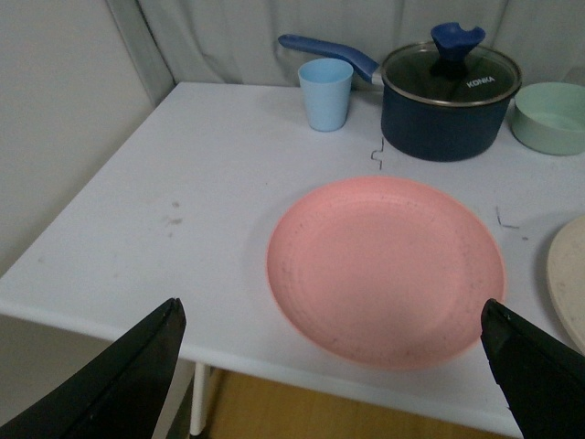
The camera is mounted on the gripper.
Prompt: which of the spot at pixel 268,49 and the pink plate at 384,271 does the camera see from farther away
Return JSON.
Response: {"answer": "spot at pixel 268,49"}

Prompt: which of the spot at pixel 125,400 and the spot at pixel 220,305 does the camera see from farther away
Return JSON.
Response: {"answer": "spot at pixel 220,305"}

Prompt: which of the spot at pixel 511,251 and the spot at pixel 32,201 does the camera see from farther away
Return JSON.
Response: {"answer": "spot at pixel 32,201"}

